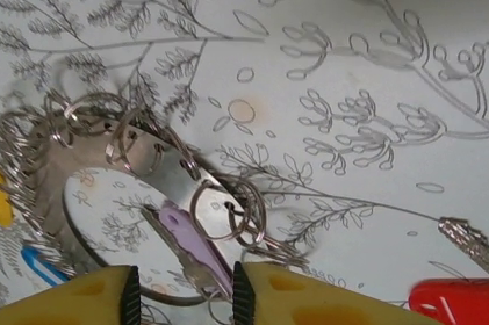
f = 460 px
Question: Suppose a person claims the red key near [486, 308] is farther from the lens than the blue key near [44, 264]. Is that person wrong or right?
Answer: Wrong.

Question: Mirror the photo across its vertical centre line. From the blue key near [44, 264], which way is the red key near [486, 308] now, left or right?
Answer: Left.

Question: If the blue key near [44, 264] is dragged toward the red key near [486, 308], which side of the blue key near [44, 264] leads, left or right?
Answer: Right.

